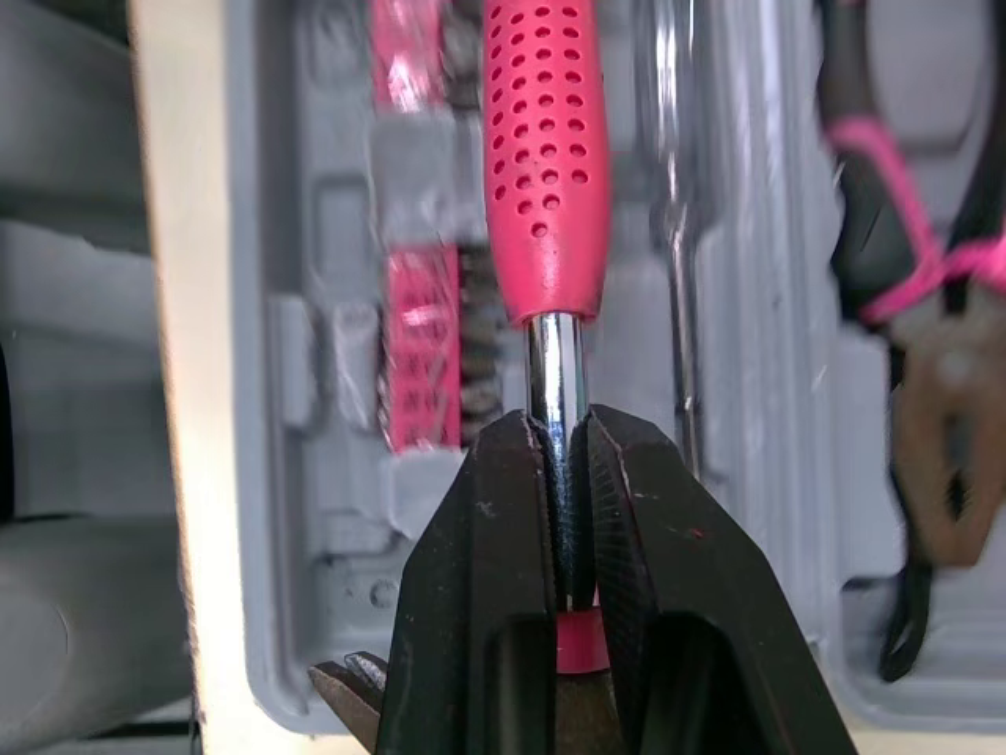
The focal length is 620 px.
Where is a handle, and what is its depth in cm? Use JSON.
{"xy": [546, 129], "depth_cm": 11.2}
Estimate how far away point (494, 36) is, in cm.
12.3
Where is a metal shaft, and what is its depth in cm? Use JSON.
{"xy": [557, 381], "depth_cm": 9.9}
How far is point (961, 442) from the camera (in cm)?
13.3
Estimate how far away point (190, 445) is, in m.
0.16
